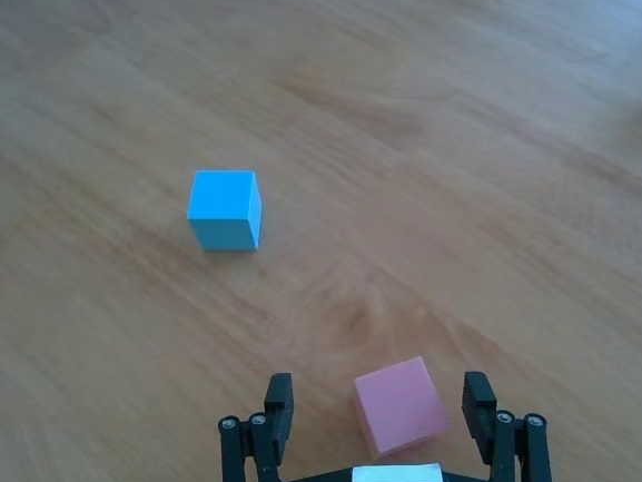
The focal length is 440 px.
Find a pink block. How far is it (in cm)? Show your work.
Pixel: (399, 405)
Endpoints: (387, 368), (412, 443)
Size in pixels = √((412 − 387)² + (443 − 368)²) = 79 px
Actual size ≈ 3.0 cm
Distance = focal length × actual size / size in pixels = 440 × 3.0 / 79 = 16.7 cm
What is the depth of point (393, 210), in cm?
25.3
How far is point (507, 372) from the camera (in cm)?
21.0
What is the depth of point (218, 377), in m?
0.204
